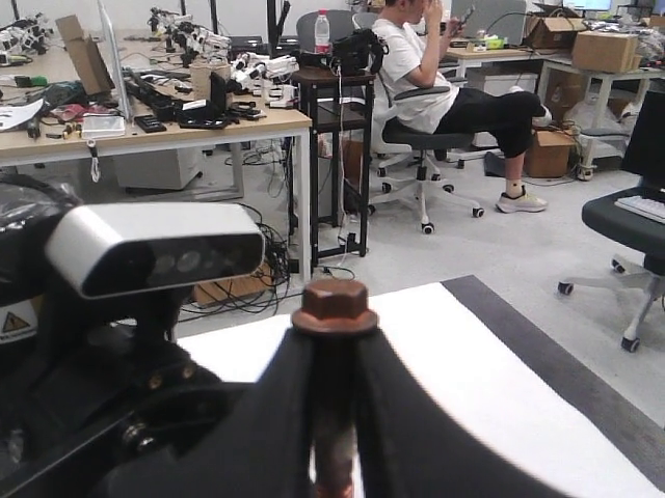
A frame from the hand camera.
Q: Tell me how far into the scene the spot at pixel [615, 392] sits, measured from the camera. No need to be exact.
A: 65 cm
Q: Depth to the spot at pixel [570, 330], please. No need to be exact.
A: 192 cm
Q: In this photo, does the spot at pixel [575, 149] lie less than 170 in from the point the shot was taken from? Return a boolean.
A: True
